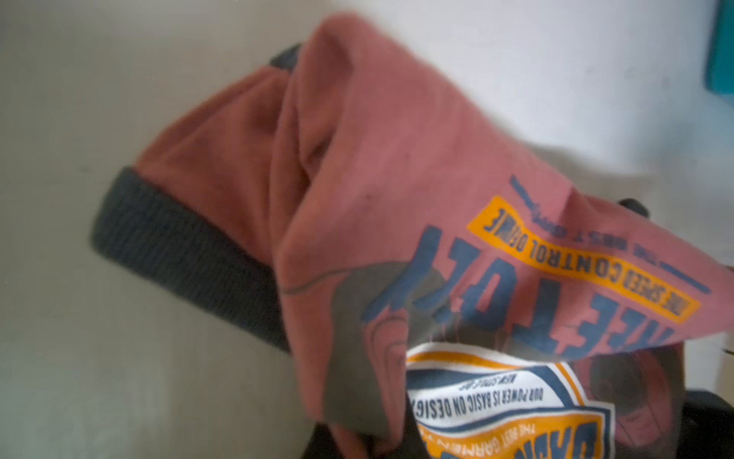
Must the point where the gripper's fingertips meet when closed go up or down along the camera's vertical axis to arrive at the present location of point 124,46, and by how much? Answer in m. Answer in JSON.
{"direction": "up", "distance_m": 0.089}

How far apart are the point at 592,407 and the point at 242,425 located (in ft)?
0.596

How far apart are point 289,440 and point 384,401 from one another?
5.6 centimetres

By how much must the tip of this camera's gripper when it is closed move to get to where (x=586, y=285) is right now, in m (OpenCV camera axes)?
(0.085, -0.031, 0.004)

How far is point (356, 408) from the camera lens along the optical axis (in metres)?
0.068

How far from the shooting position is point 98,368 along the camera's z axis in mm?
67

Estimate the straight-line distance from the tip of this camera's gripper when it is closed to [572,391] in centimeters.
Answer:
12.6

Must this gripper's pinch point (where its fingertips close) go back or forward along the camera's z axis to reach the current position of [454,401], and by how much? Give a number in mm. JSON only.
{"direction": "forward", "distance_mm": 19}

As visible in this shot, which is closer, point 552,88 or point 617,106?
point 552,88

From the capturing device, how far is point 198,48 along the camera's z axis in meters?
0.062

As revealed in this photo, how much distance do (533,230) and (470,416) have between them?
83mm

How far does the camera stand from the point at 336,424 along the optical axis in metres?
0.064

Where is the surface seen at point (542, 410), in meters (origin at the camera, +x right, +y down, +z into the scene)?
(0.090, 0.087, 0.132)

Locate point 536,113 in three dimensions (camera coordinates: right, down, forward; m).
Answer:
(0.074, -0.047, 0.112)

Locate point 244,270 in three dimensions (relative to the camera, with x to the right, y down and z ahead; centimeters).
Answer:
(-3.7, 1.2, 7.7)

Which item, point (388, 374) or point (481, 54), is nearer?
point (388, 374)

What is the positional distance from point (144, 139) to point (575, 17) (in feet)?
0.576

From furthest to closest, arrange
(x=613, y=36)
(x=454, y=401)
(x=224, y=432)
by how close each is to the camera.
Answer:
(x=613, y=36), (x=454, y=401), (x=224, y=432)

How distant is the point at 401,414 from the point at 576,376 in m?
0.131

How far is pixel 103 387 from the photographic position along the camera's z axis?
68 mm

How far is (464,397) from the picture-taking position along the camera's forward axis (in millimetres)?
115

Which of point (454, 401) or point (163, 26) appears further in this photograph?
point (454, 401)

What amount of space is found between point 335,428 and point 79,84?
0.304 feet

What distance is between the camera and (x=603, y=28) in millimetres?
130

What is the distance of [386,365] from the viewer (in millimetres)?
70

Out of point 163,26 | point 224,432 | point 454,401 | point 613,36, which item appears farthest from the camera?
point 613,36

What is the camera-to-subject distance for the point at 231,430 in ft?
0.287
